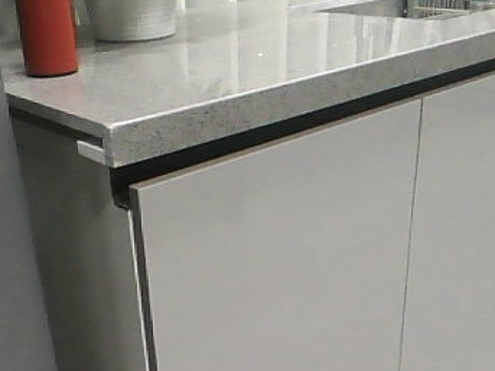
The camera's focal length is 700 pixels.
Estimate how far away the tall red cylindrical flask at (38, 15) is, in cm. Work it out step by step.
Physical span ~ 6.5 cm
Opposite edges: (19, 19), (72, 11)
Span in pixels = sqrt((72 - 19)**2 + (19 - 11)**2) = 54 px
Depth = focal length * physical span / span in pixels = 700 * 6.5 / 54 = 84.3 cm
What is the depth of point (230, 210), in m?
0.811
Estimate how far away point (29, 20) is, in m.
0.869
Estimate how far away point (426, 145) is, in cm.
101.4
